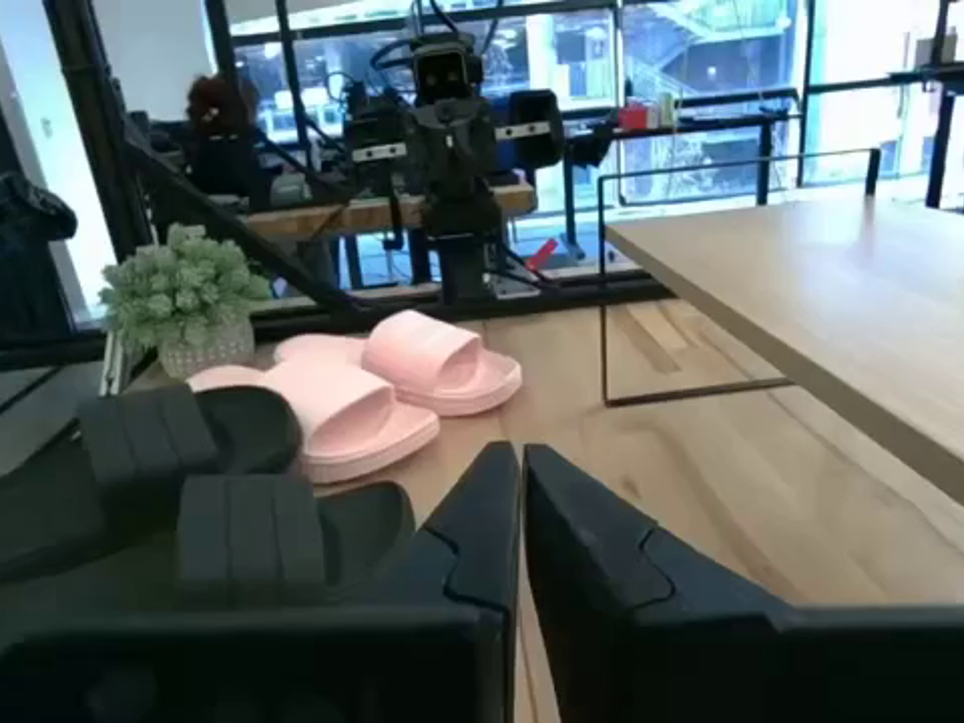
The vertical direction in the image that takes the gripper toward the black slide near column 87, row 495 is down.
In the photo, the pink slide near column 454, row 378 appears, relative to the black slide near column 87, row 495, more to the right.
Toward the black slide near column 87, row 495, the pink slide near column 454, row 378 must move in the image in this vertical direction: down.
